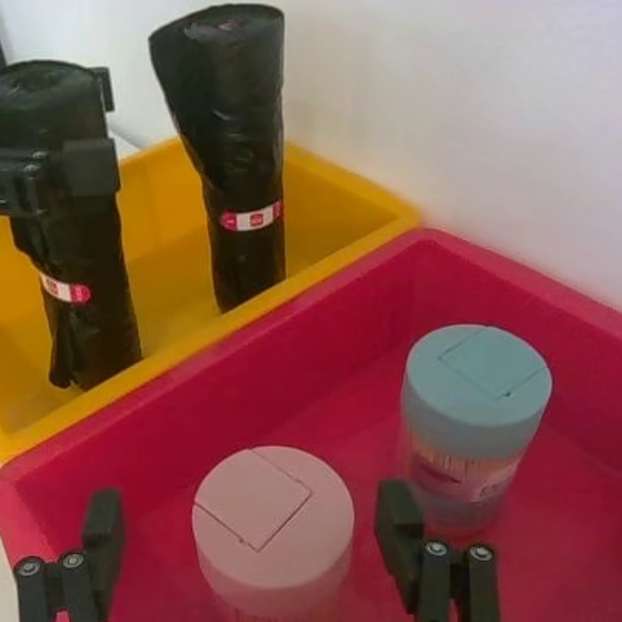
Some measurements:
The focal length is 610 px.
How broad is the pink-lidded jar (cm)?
4.8 centimetres
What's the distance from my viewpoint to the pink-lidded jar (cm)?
18.4 centimetres
